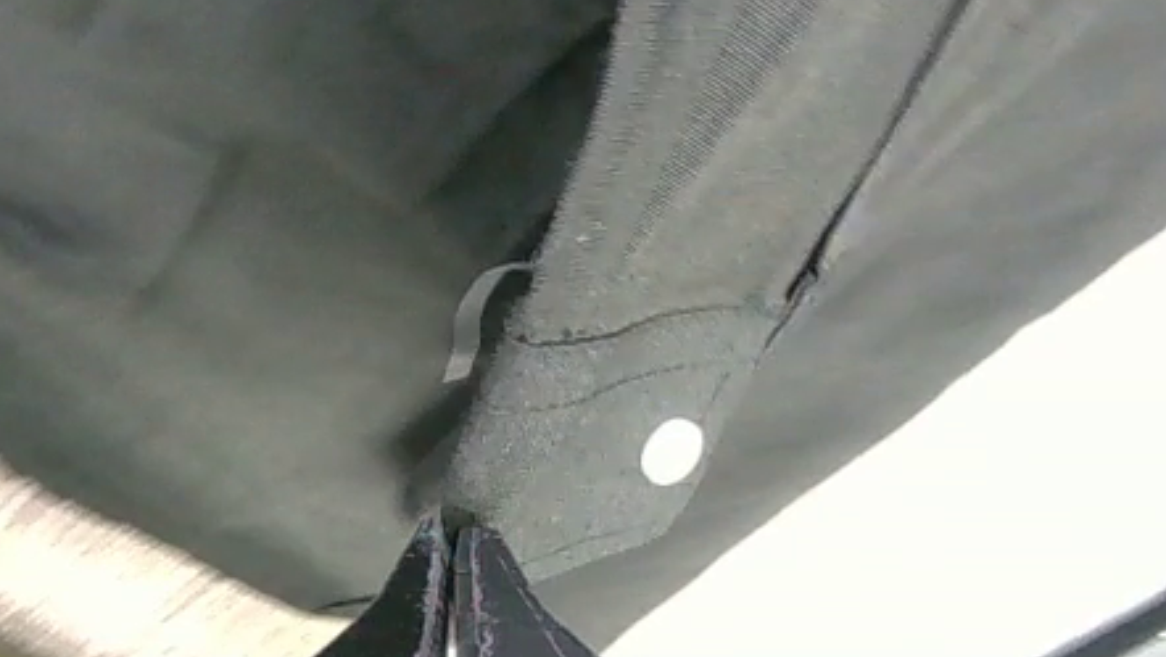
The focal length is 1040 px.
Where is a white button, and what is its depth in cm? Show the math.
Pixel: (674, 455)
Edge pixels: (657, 483), (689, 419)
Apparent span = √((689 - 657)² + (483 - 419)²) = 72 px
Real span ≈ 1.4 cm
Distance from the camera = focal length × real span / apparent span = 1040 × 1.4 / 72 = 20.2 cm
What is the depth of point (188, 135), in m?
0.182
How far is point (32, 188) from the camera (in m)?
0.183
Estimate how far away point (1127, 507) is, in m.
0.306
